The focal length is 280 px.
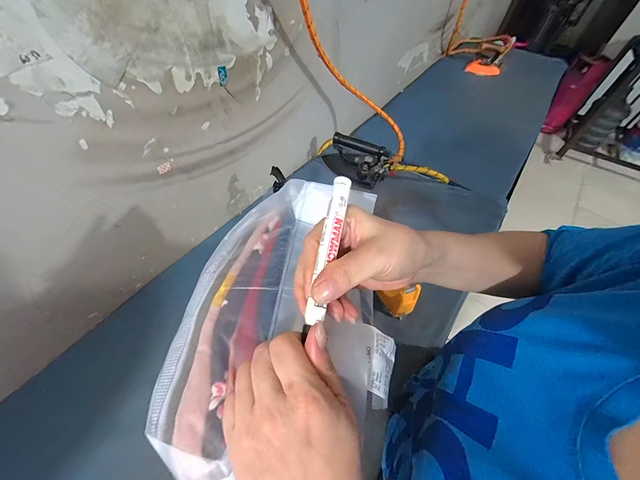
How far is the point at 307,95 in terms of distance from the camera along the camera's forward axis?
74.3 centimetres

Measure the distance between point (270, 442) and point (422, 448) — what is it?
15.4 cm

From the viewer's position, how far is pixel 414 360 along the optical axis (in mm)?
548

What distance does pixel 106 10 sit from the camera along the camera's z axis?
1.103 feet

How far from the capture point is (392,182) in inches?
33.54

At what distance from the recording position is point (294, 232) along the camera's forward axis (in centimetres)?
30.7

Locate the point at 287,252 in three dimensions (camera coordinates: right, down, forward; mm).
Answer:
(-34, 13, 290)

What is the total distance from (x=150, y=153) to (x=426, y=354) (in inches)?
25.14

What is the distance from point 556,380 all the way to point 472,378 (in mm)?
65

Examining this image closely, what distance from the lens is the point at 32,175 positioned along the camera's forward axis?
1.182 feet

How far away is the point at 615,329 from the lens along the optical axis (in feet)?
0.596

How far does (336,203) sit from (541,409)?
203 mm

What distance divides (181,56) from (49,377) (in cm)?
62.6

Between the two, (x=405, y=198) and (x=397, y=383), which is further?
(x=405, y=198)

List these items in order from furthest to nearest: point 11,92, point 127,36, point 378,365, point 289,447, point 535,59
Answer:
point 535,59 > point 127,36 > point 11,92 > point 378,365 > point 289,447

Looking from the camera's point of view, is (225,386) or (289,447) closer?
(289,447)

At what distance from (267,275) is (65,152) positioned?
13.69 inches

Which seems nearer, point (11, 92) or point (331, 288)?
point (331, 288)

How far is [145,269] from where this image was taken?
23.48 inches

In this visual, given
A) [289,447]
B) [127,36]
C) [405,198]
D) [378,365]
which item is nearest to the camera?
[289,447]

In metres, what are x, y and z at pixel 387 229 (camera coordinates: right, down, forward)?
(0.056, -0.009, 0.233)

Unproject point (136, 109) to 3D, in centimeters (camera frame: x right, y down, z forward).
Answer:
(-27.6, -19.7, 41.7)

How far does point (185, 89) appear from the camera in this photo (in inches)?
18.22
